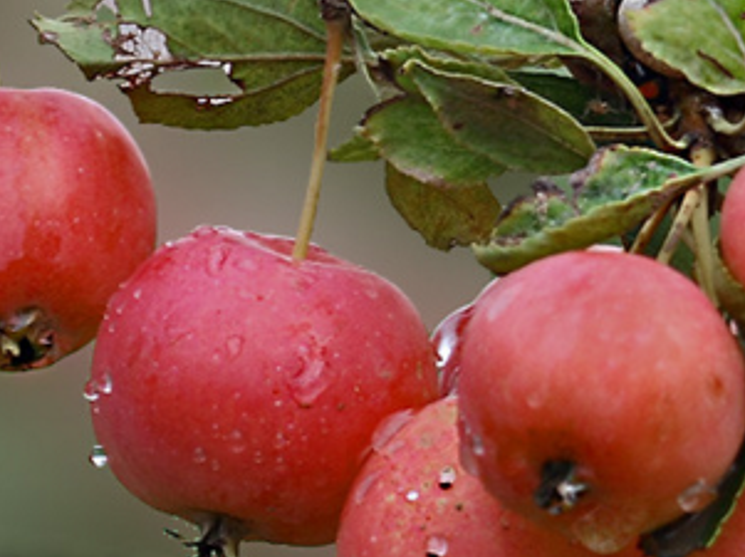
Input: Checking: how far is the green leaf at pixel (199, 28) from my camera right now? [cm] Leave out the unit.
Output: 30.2
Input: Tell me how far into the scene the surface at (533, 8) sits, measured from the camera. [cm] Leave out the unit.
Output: 26.6
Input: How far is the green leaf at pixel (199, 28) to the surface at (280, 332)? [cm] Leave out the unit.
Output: 4.4
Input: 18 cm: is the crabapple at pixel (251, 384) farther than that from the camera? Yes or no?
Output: yes
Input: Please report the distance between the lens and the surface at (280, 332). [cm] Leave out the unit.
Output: 27.4
